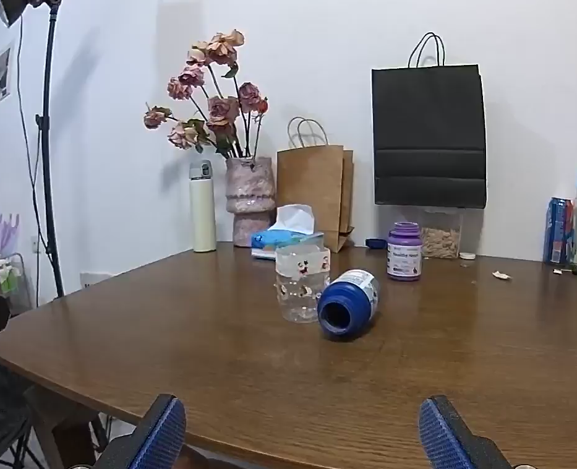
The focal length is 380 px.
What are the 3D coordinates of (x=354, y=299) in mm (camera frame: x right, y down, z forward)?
(72, 71, 406)

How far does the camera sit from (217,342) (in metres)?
0.422

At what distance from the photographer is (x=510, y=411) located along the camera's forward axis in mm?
250

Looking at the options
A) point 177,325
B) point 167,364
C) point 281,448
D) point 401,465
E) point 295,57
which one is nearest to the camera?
point 401,465

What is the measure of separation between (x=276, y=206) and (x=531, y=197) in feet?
2.208

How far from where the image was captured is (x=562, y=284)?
60.8 centimetres

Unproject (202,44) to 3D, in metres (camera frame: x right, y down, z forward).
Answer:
(-0.215, -0.487, 0.859)

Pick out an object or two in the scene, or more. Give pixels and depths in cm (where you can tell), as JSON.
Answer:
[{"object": "clear cup", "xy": [302, 281]}, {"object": "blue cup", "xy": [347, 312], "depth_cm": 42.4}, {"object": "purple jar", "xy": [404, 250], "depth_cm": 64.0}]

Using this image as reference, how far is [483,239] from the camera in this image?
87.2cm

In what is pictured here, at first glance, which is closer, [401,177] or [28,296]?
[401,177]

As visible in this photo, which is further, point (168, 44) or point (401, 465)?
point (168, 44)

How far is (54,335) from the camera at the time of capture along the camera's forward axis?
44.8 cm

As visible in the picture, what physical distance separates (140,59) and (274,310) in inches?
44.77

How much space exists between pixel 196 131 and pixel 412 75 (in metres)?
0.558

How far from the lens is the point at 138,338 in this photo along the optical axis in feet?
1.428

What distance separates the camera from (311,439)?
24.4cm

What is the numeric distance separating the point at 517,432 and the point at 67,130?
5.693 ft

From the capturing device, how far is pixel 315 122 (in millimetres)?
1000
